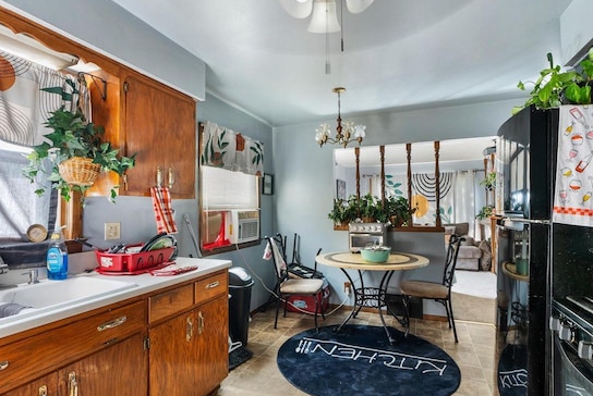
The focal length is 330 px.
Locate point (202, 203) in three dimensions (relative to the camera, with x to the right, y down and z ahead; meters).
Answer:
(-0.91, 0.06, 3.10)

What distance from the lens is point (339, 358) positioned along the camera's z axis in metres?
2.78

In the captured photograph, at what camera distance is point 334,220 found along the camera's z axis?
13.5 ft

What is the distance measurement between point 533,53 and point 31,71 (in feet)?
10.8

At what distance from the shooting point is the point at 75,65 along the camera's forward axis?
69.2 inches

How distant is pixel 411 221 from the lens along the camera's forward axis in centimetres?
399

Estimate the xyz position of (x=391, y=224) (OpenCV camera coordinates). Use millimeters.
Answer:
(1139, 323, 3985)

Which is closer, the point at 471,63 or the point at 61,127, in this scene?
the point at 61,127

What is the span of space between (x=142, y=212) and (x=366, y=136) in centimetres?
285

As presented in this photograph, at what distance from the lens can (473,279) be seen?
6.01 metres

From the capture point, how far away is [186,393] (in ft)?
6.16

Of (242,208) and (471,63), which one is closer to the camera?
(471,63)

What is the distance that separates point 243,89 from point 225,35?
1.04 metres

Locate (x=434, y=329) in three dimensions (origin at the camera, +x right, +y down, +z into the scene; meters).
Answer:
(1.45, 1.39, 3.51)

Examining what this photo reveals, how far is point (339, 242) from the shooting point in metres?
4.24

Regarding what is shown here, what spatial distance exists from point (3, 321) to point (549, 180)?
212 centimetres

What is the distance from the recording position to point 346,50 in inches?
95.3

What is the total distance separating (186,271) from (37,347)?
0.85 metres

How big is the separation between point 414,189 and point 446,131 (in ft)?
17.2

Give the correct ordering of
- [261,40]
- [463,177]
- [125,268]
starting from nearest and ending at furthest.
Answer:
[125,268]
[261,40]
[463,177]

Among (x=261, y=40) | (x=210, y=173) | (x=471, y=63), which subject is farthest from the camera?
(x=210, y=173)

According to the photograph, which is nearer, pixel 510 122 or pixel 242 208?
pixel 510 122

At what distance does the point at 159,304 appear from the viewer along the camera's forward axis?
1.68 meters
